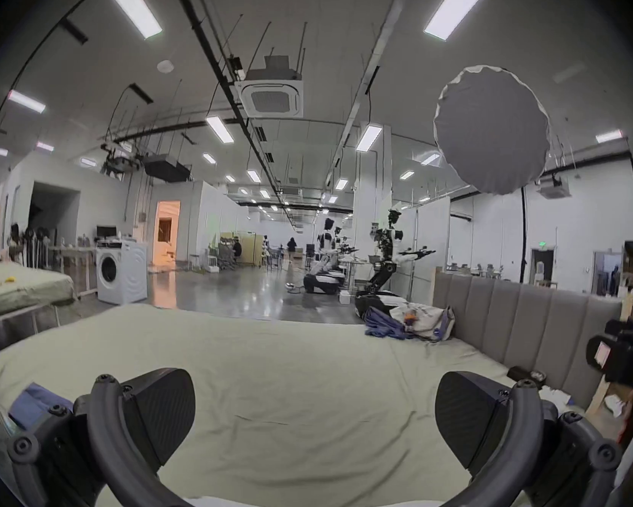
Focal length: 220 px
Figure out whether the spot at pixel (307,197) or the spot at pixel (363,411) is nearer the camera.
the spot at pixel (363,411)
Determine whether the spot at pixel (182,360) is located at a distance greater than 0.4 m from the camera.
yes
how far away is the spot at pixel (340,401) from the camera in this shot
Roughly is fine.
~0.5 m
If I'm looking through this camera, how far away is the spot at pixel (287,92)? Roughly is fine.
~2.7 m
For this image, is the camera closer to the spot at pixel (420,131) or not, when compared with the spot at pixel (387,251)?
no
